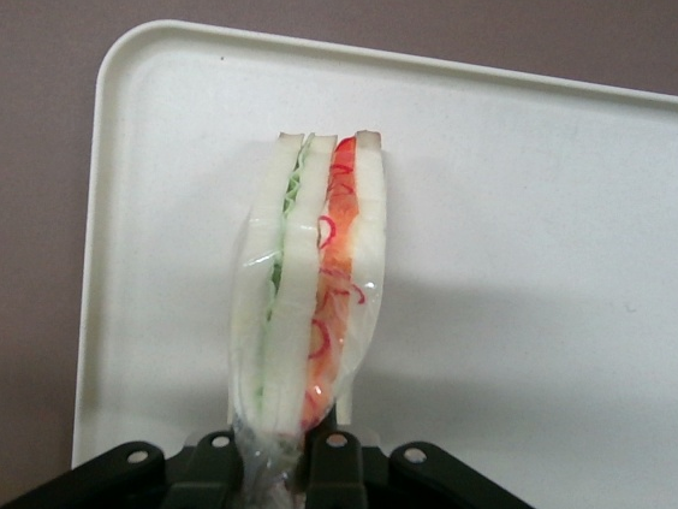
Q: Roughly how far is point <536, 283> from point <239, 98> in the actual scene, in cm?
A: That's roughly 17.7 cm.
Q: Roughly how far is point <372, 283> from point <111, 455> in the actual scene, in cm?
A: That's roughly 8.4 cm.
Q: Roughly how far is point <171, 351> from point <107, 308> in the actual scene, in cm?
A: That's roughly 3.8 cm.
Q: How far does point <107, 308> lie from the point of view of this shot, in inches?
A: Close to 9.1 in.
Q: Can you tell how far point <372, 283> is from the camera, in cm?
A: The camera is 14.7 cm from point <372, 283>.
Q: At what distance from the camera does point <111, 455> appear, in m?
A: Approximately 0.108 m.
